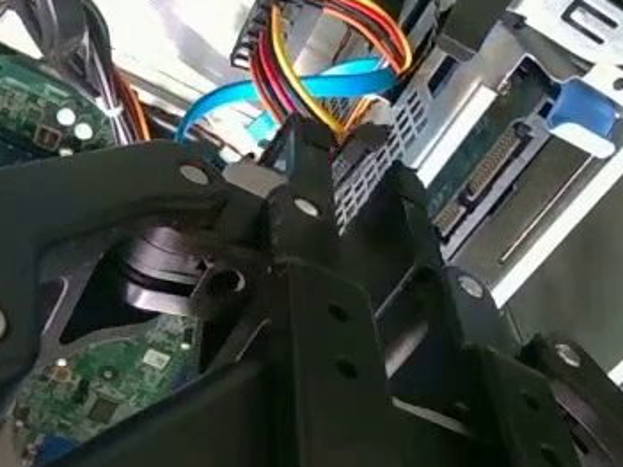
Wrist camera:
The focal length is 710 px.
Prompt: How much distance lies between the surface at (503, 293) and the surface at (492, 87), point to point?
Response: 6.0 centimetres

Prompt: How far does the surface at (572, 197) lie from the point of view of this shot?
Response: 18.8 centimetres

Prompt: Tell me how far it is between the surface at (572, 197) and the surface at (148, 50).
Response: 20.8 centimetres

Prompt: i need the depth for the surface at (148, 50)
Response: 31.8 centimetres

